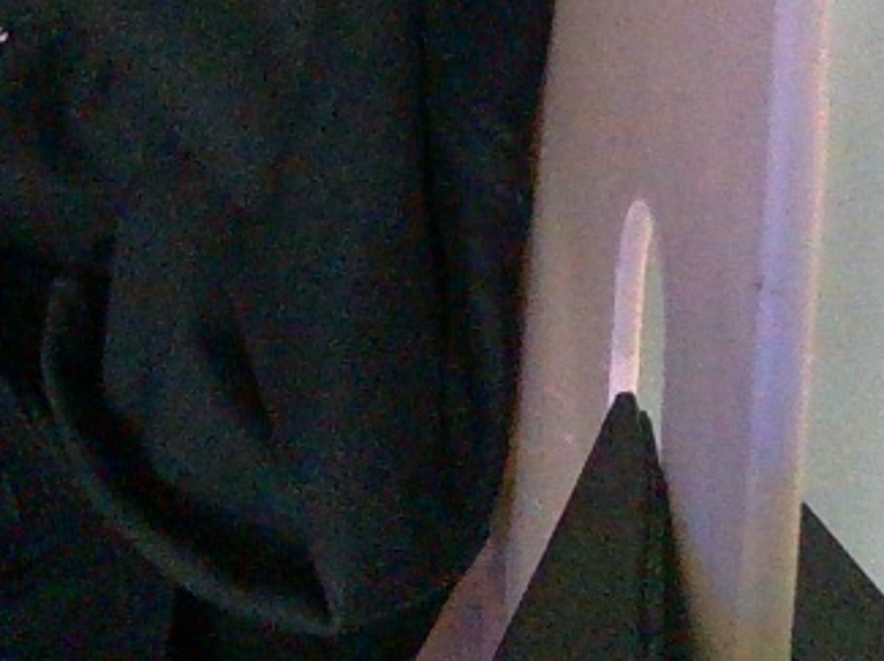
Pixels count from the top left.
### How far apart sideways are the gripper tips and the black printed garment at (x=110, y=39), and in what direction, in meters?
Left 0.099 meters

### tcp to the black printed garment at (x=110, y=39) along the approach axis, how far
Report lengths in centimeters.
Approximately 13.1 centimeters

